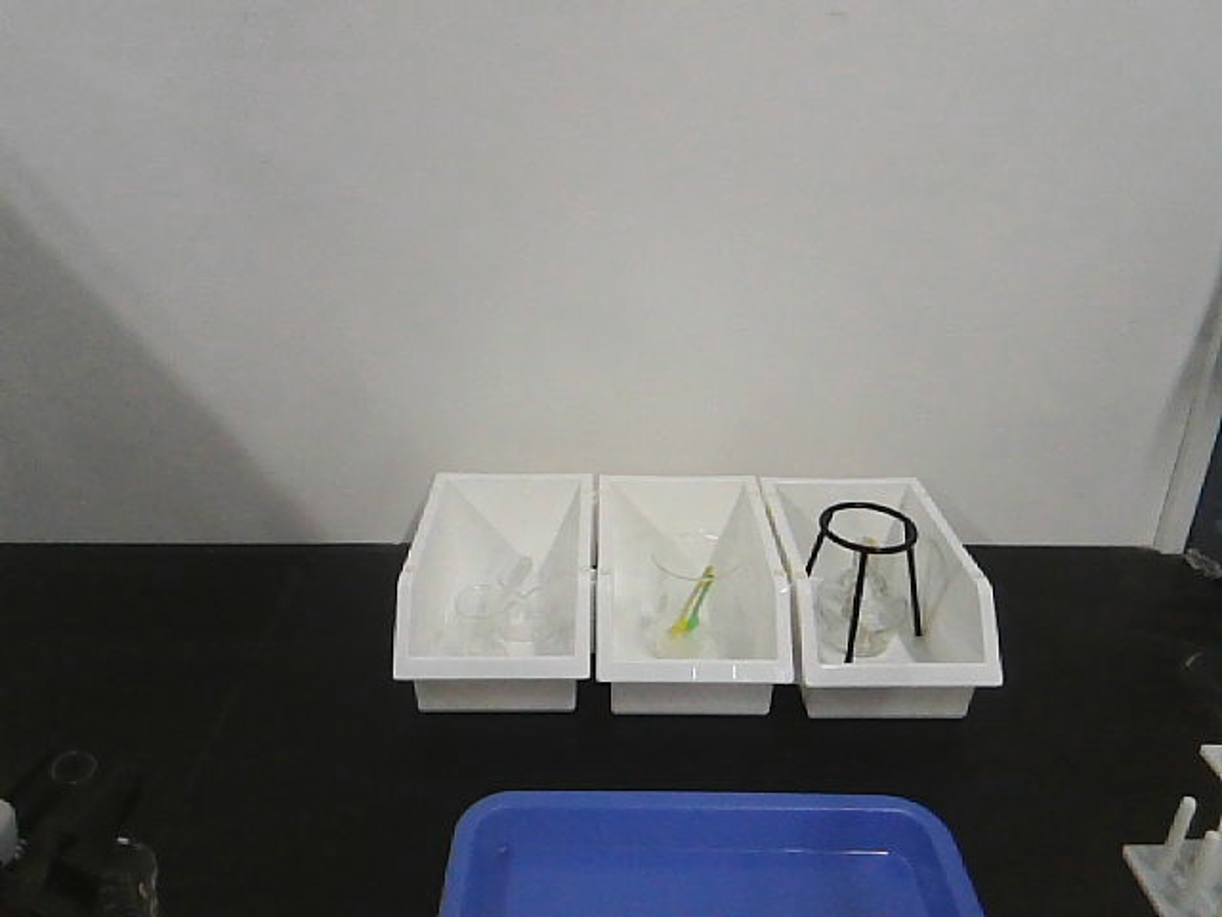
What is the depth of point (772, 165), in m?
0.856
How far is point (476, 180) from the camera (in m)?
0.861
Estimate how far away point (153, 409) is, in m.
0.961
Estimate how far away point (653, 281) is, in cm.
90.0
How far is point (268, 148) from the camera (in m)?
0.856
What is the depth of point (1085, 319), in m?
0.917
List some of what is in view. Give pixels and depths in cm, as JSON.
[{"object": "glassware in left bin", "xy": [497, 614], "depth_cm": 87.9}, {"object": "black metal tripod stand", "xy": [825, 514], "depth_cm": 91.0}, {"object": "green plastic spatula", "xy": [694, 623], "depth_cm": 84.7}, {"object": "glass alcohol burner", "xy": [837, 564], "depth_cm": 93.9}, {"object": "glass beaker in middle bin", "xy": [690, 612], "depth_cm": 83.4}]
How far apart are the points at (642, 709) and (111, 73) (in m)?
0.716
